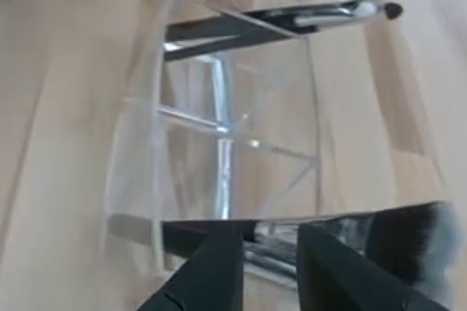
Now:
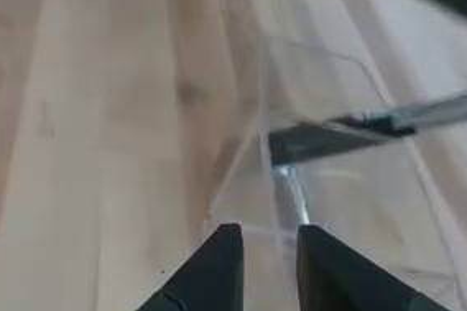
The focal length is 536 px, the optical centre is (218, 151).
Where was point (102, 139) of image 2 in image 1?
[58, 13]
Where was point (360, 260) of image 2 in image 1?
on the gripper
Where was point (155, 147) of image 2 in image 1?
[108, 28]
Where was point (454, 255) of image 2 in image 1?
[376, 169]
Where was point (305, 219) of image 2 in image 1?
[239, 115]
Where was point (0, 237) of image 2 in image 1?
out of view
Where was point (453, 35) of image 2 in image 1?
out of view
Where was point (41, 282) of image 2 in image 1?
out of view
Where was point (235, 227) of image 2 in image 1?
on the gripper
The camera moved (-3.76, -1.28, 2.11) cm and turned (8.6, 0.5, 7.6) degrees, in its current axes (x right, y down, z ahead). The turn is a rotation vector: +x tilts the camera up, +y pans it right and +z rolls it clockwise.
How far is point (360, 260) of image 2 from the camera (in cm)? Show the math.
Same point in image 1: it moves with the camera, so can't triangulate
Estimated depth ≈ 8.7 cm
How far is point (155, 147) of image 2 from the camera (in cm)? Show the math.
Same point in image 1: (108, 28)
Lens distortion: small
Corrected for the turn = (108, 28) rotated by (-8.6, -0.5, -7.6) degrees = (96, 126)
Parallax in x = 96 − 155 = -59 px
Pixels from centre = 96 − 218 = -122 px
Depth = (focal length × move right − pixels from centre × move ahead) / parallax = (536 × (-3.76) − (-122) × 2.11) / (-59) = (-2015.36 − (-257.42)) / (-59) = -1757.94 / (-59) = 29.8 cm
